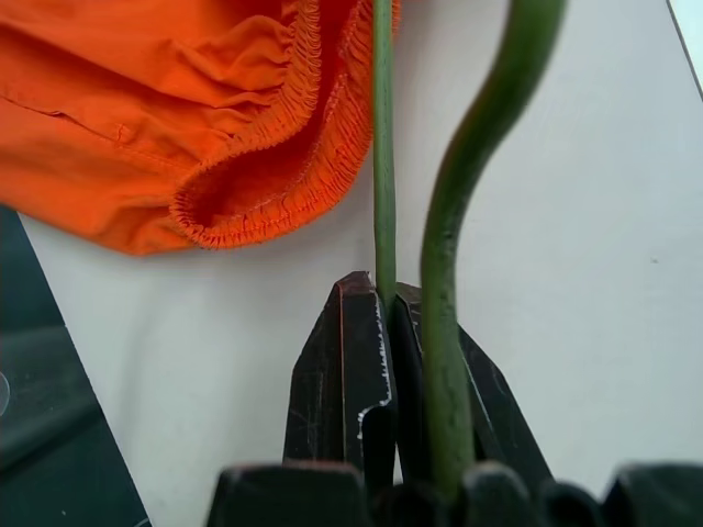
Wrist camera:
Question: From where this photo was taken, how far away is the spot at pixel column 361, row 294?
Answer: Maybe 76 millimetres.

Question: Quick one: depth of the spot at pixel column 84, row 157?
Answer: Somewhere near 186 millimetres.

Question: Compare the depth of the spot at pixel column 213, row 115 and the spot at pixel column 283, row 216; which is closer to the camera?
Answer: the spot at pixel column 283, row 216

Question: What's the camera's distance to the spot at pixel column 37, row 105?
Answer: I'd estimate 191 millimetres.

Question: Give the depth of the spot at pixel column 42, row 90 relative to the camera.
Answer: 191 millimetres.

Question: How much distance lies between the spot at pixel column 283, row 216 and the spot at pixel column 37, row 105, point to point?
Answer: About 138 millimetres, straight-line.

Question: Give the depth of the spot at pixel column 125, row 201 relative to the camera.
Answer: 186 millimetres.

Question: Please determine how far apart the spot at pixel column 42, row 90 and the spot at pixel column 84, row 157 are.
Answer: Roughly 39 millimetres in a straight line.

